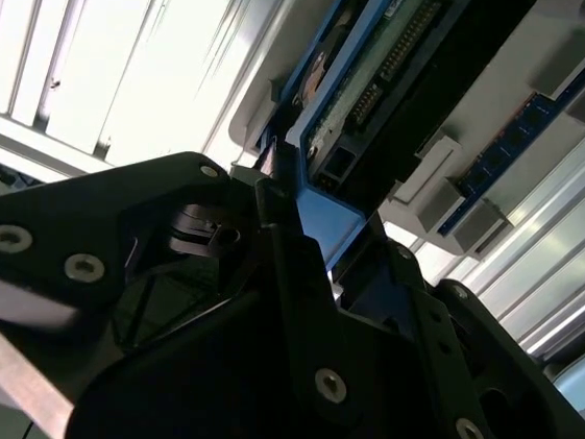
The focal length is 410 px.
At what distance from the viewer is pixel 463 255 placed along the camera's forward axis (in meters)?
0.338

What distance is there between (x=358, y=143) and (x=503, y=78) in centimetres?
18.6

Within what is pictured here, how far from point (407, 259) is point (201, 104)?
0.185 meters

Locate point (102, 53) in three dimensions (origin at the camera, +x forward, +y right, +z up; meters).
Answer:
(0.242, -0.114, 0.100)

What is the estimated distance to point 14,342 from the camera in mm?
62

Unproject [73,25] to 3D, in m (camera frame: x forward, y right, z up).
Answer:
(0.233, -0.127, 0.113)

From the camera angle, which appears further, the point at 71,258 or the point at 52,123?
the point at 52,123

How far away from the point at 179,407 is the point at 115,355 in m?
0.015

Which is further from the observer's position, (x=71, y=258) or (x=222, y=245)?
(x=222, y=245)

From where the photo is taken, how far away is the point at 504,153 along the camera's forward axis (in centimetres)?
26.1

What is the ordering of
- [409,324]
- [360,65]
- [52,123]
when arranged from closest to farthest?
1. [409,324]
2. [360,65]
3. [52,123]

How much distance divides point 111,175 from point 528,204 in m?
0.310

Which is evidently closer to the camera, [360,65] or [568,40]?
[360,65]

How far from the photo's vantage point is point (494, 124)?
26.8 cm

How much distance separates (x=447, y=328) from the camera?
9.6cm

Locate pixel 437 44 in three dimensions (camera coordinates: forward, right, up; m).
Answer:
(0.103, 0.037, 0.044)

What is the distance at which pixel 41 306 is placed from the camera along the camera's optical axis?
6.2 centimetres

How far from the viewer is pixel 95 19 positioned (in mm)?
231

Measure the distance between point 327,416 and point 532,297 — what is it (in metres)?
0.370

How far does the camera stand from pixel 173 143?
0.275m

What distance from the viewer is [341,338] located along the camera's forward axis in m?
0.077

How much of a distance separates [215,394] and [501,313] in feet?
1.225

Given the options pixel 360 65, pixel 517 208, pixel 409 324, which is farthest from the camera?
pixel 517 208
